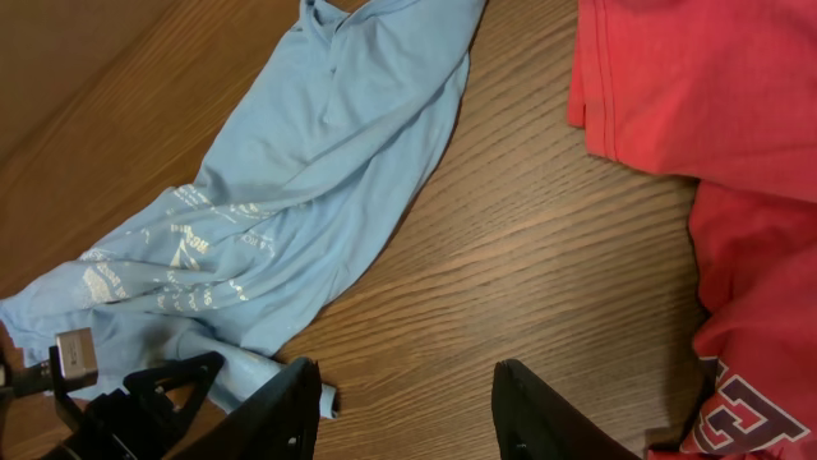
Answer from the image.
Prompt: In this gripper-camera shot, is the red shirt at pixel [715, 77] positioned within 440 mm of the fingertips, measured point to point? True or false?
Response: True.

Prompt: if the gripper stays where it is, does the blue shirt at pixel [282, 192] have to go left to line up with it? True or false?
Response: False.

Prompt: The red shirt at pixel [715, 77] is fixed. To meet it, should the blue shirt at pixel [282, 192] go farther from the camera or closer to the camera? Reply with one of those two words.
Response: Closer.

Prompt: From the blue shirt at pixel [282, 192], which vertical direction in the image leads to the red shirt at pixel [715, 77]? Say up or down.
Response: Up.

